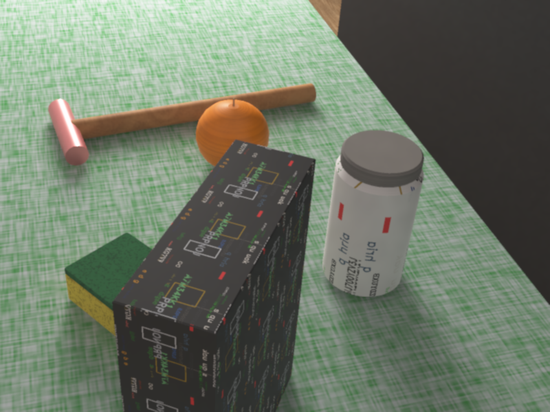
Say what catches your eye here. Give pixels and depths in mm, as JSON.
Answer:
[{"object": "box", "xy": [220, 292], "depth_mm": 395}, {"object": "hammer", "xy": [157, 117], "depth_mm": 919}, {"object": "jar", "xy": [372, 212], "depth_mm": 650}]

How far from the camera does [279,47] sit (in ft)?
3.739

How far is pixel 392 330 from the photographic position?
68.6 centimetres

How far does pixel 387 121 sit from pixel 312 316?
0.376 meters

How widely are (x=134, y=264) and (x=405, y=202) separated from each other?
0.249 metres

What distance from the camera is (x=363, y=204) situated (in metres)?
0.648

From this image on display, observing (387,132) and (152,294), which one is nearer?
(152,294)

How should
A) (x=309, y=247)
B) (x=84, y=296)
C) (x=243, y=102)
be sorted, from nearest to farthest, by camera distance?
(x=84, y=296)
(x=309, y=247)
(x=243, y=102)

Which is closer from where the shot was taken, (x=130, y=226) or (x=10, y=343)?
(x=10, y=343)

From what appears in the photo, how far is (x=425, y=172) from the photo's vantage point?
0.894 metres

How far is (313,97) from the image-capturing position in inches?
39.18

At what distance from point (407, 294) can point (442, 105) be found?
1.723 ft

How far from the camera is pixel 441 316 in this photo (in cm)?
70.4

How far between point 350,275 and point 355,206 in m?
0.080

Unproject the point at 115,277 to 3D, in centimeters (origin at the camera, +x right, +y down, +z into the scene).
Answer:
(-14.1, 6.3, 66.5)

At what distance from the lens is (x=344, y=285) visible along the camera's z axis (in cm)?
71.1

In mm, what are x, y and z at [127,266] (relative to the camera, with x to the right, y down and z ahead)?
(-133, 55, 677)

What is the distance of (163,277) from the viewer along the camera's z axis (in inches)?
15.80
